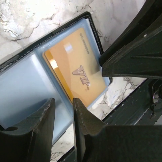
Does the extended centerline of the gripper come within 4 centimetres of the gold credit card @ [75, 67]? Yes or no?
yes
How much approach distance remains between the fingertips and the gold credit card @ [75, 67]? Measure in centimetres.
Estimated 3.6 centimetres.
